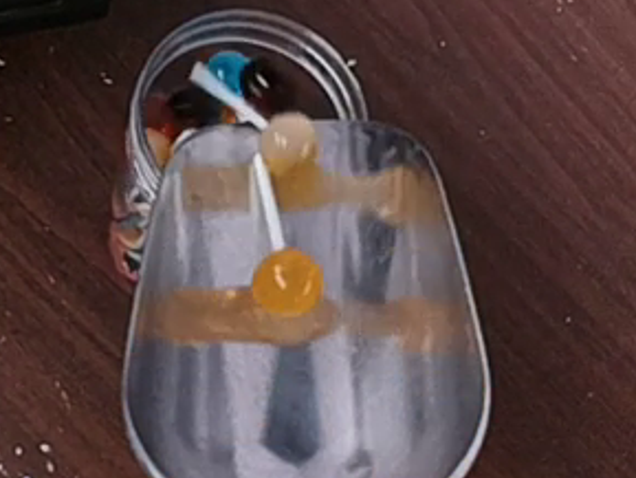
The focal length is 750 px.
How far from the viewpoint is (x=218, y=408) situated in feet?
0.372

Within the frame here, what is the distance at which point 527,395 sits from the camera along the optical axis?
326 mm

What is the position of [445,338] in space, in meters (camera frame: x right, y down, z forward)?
(0.021, 0.017, 0.122)

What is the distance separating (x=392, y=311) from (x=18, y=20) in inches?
6.01

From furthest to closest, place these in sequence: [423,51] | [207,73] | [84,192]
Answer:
[423,51] > [84,192] > [207,73]

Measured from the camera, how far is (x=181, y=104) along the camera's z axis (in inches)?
7.60

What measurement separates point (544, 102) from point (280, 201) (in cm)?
27.2

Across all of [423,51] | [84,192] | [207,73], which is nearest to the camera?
[207,73]

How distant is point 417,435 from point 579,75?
32.6 cm

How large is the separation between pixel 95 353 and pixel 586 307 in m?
0.227

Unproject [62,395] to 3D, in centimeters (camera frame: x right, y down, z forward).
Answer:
(-9.5, 6.0, 26.5)

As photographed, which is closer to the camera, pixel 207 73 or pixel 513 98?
pixel 207 73

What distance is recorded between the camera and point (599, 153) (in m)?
0.377

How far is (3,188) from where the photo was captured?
10.91 inches

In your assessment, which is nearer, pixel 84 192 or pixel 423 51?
pixel 84 192

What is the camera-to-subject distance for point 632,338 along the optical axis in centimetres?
35.2

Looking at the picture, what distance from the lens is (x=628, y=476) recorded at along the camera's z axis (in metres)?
0.331

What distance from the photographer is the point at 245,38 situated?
19.8 cm

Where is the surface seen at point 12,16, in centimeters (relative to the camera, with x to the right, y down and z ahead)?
(-9.3, -6.6, 20.6)

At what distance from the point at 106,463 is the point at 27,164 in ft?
0.398

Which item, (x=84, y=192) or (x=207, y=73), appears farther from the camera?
(x=84, y=192)

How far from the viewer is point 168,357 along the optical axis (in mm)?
117

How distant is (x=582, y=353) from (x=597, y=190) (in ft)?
0.284
